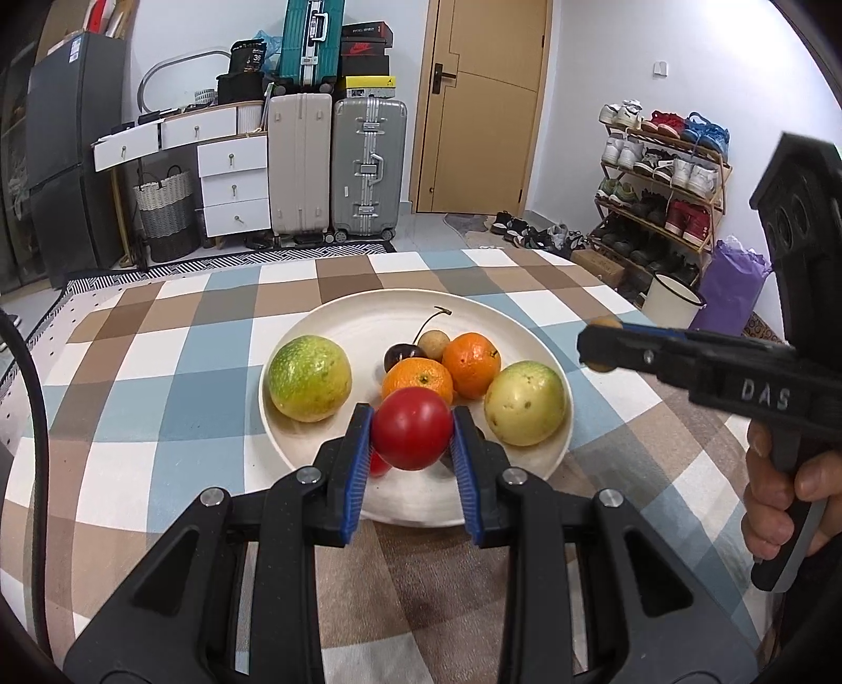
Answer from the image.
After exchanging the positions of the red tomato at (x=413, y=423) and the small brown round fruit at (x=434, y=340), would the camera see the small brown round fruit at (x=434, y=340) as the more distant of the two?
no

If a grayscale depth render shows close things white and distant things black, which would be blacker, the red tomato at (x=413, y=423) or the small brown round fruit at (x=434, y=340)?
the small brown round fruit

